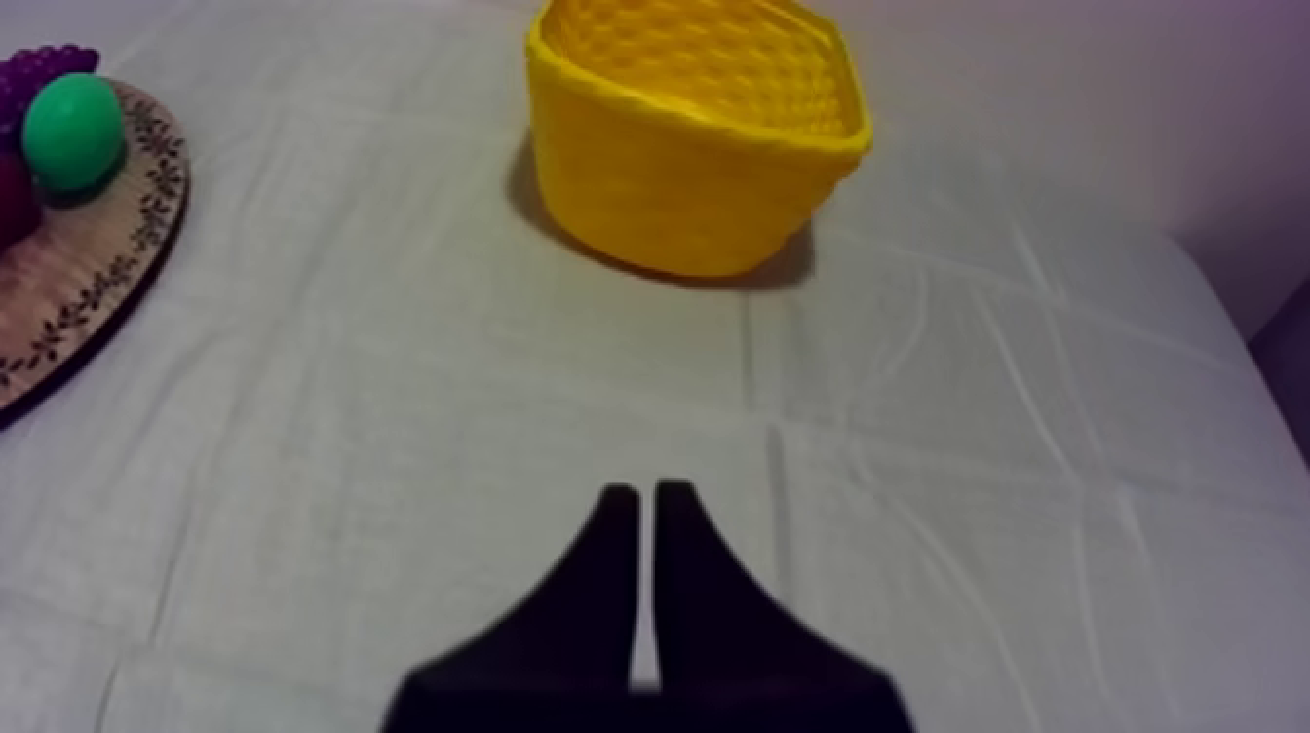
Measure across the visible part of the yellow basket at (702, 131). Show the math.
Physical size: about 16.3 cm
Edges: (535, 138), (870, 138)
Size in pixels = 870 - 535 = 335 px
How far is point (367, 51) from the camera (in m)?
0.478
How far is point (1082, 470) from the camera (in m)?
0.405
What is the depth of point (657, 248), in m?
0.383
